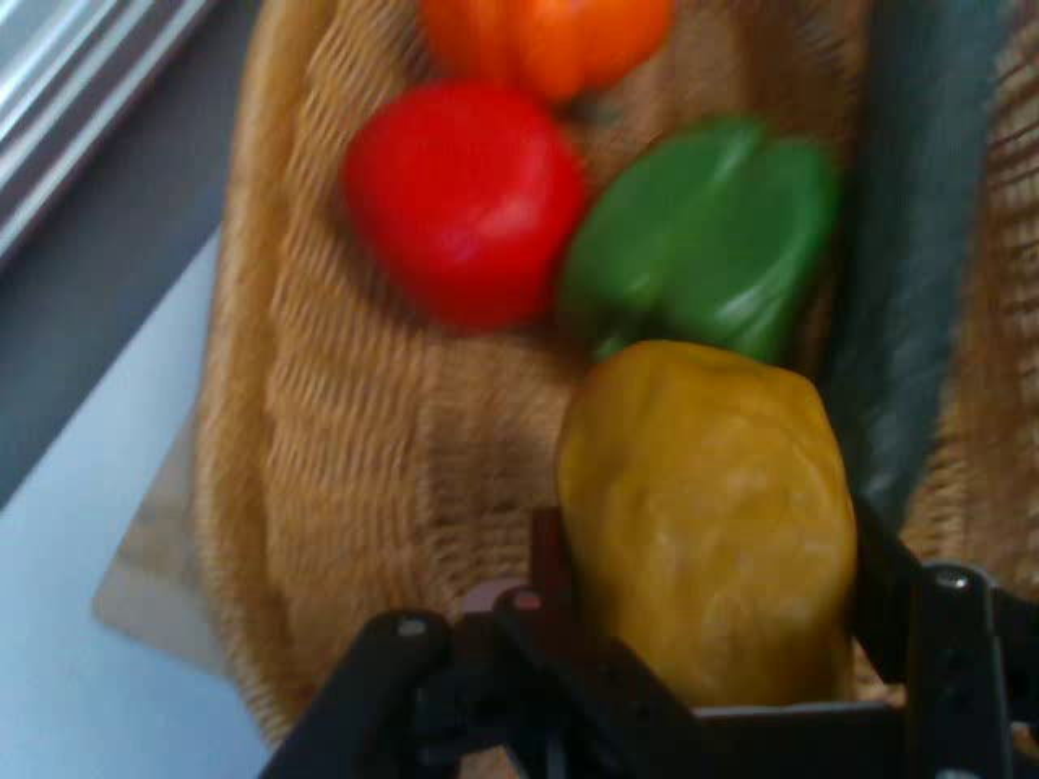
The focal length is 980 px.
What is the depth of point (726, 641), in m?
0.147
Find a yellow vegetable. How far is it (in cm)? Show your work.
Location: (710, 520)
Endpoints: (566, 526), (855, 520)
Size in pixels = √((855 - 566)² + (526 - 520)²) = 289 px
Real size ≈ 4.7 cm
Depth = focal length × real size / size in pixels = 980 × 4.7 / 289 = 15.9 cm
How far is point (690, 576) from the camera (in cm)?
15.0
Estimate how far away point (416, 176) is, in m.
0.288
